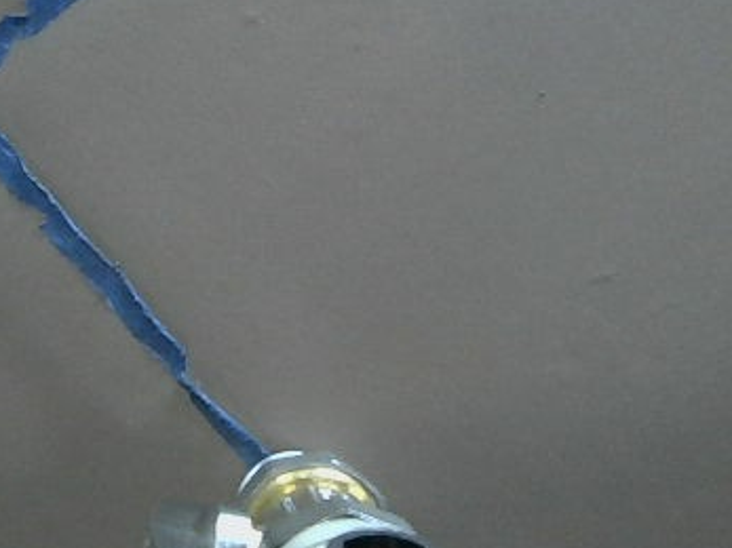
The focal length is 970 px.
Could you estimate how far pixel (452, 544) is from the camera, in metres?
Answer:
0.28 m
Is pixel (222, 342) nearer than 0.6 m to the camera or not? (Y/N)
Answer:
Y
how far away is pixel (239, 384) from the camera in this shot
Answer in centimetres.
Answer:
28 cm
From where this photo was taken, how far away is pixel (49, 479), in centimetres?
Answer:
27 cm
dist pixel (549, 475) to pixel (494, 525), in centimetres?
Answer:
2 cm
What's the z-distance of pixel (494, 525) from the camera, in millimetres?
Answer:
285 mm
